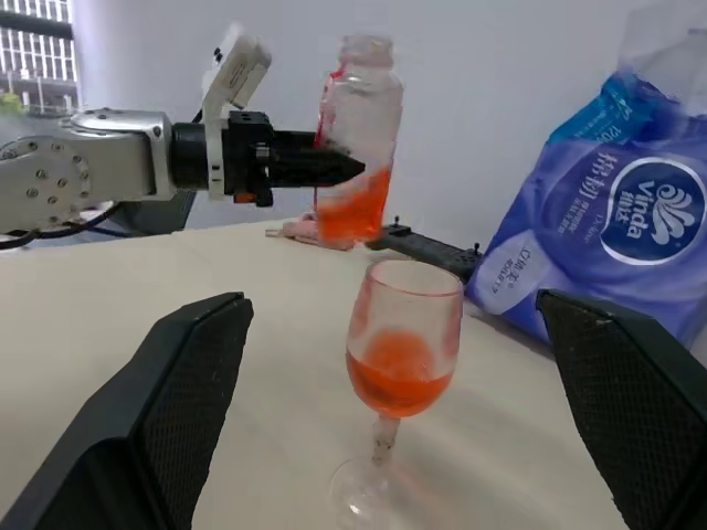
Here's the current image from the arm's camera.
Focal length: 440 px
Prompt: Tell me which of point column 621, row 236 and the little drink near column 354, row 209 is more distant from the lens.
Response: Point column 621, row 236

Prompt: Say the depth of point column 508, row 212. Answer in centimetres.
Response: 59.2 centimetres

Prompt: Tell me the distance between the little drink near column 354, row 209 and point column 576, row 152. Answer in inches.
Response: 14.5 inches

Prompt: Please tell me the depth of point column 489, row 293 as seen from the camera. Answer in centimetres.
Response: 57.1 centimetres

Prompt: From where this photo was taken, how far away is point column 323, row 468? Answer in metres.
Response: 0.325 metres

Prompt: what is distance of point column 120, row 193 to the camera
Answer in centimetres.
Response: 29.4 centimetres

